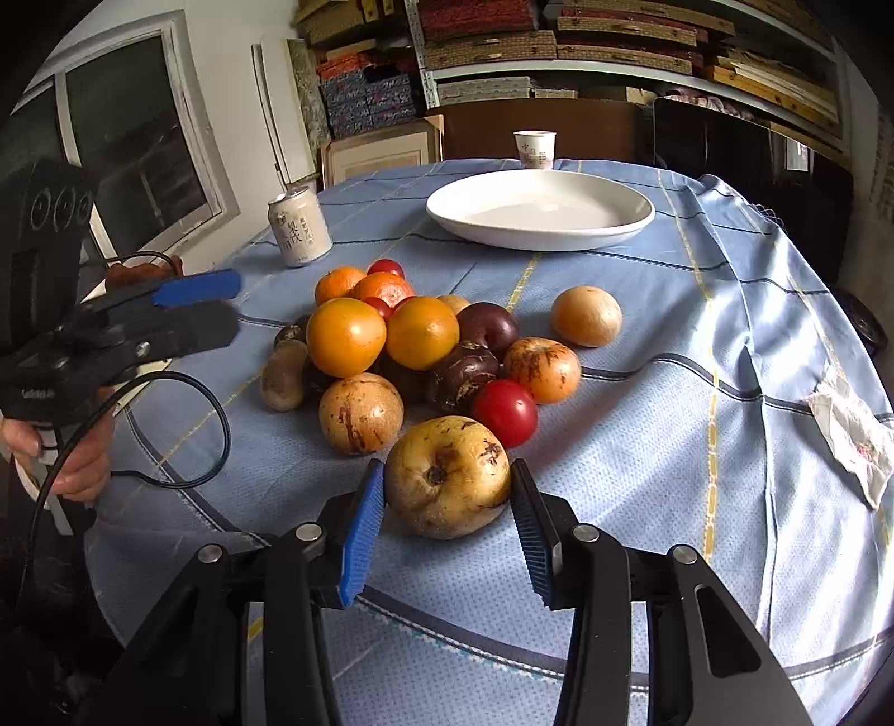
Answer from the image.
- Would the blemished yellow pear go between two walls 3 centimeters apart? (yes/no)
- No
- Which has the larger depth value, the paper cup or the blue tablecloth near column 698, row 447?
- The paper cup
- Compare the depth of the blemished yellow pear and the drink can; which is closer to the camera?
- The blemished yellow pear
